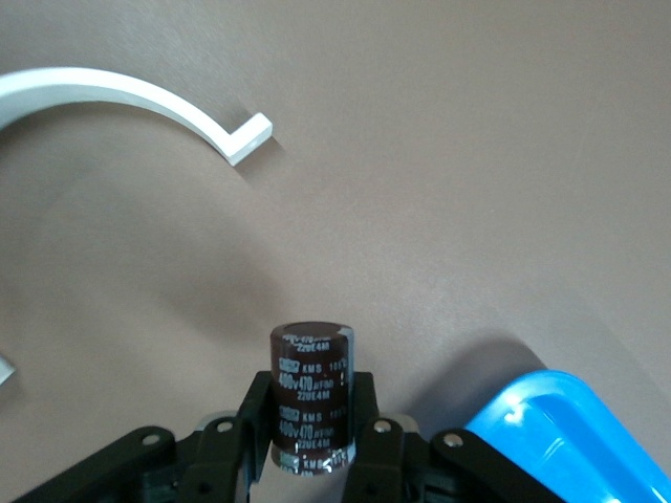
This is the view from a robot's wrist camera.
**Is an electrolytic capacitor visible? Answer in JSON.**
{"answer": true}

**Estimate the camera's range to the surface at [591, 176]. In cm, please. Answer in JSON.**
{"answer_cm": 23.7}

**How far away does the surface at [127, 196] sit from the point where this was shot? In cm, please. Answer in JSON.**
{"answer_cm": 19.8}

